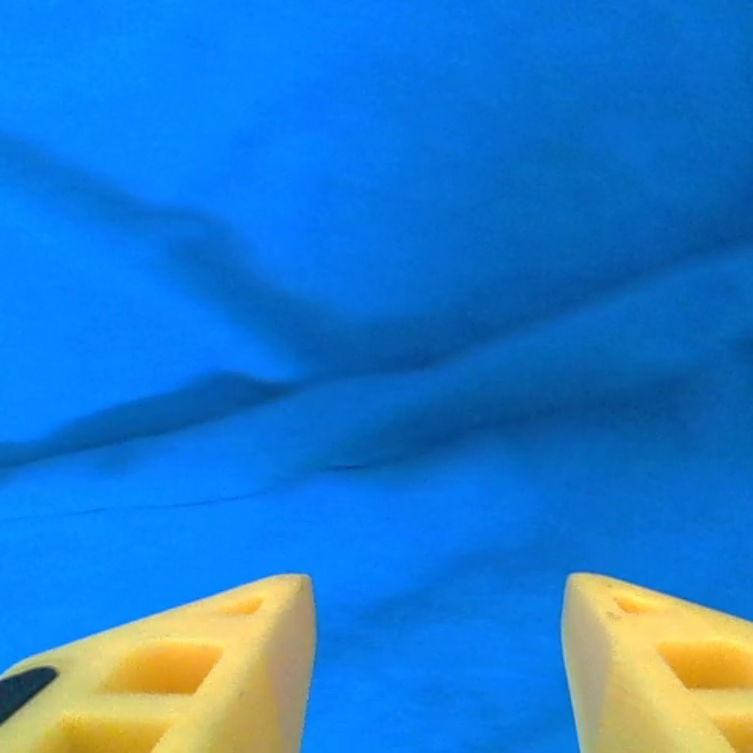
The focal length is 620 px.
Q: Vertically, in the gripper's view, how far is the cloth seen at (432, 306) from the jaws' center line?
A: up 1.0 inches
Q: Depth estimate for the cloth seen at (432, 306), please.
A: 5.3 inches
